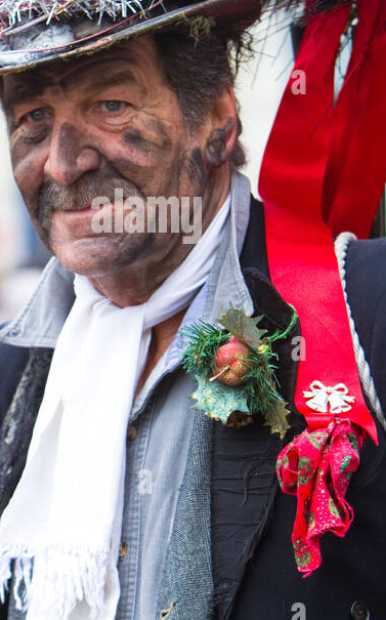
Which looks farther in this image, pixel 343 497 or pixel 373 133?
pixel 373 133

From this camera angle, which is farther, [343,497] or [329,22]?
[329,22]

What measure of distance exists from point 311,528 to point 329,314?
0.86 ft

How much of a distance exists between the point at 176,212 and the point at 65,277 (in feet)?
0.86

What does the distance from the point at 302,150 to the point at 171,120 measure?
199 mm

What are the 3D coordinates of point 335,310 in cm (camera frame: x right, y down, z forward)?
(17, 0, 203)

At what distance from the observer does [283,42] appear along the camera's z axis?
2441 millimetres

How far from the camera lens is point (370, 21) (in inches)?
89.1

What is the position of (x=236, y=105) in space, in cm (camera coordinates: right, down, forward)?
(6, -27, 228)

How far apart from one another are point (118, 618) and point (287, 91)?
712 millimetres

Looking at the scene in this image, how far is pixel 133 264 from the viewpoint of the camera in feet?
7.12

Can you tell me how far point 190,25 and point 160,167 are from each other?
7.1 inches

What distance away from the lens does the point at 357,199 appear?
89.8 inches

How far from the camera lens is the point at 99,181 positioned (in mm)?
2145

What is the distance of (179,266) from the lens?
87.4 inches

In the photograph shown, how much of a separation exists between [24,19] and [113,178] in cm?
23

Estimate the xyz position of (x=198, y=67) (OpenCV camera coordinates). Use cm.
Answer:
(1, -31, 219)

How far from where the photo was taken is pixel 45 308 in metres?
2.38

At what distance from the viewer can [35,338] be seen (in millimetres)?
2364

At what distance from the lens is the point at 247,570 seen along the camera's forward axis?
199 centimetres
